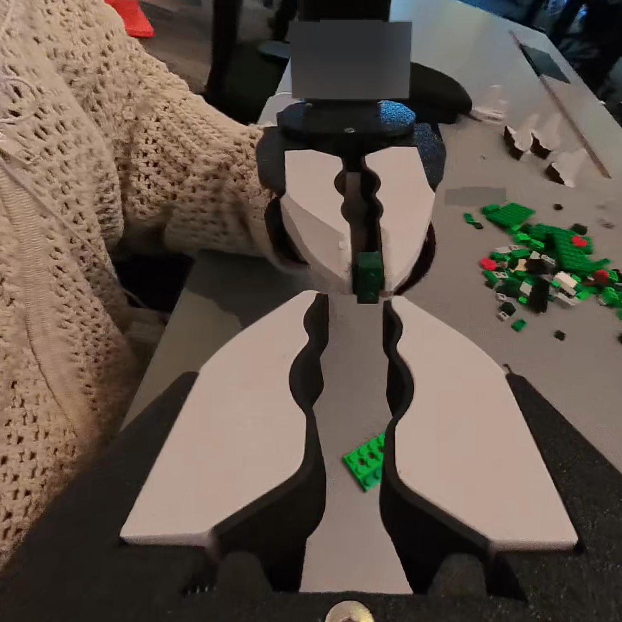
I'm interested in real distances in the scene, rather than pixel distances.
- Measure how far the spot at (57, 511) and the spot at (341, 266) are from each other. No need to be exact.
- roughly 4 inches
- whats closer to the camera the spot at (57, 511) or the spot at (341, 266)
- The spot at (57, 511), by the look of it.
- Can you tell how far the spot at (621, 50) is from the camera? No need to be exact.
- It's about 131 inches away.
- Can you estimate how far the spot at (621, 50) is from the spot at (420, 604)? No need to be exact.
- Approximately 183 inches.
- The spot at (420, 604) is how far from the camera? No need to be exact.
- It's 2 inches away.
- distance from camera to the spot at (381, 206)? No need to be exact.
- Its depth is about 7 inches.
